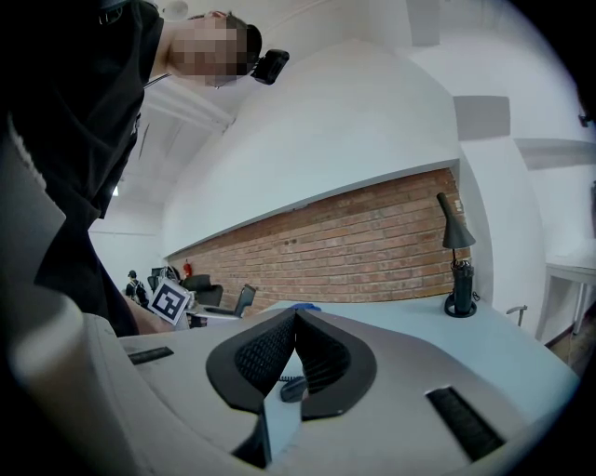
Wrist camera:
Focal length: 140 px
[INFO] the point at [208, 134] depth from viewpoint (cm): 158.7
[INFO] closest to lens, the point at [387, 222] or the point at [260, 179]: point at [387, 222]
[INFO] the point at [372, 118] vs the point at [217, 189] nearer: point at [372, 118]
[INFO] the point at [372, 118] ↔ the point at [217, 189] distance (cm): 148.8
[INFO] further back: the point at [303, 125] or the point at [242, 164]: point at [242, 164]
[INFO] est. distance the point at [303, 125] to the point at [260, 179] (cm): 50.8
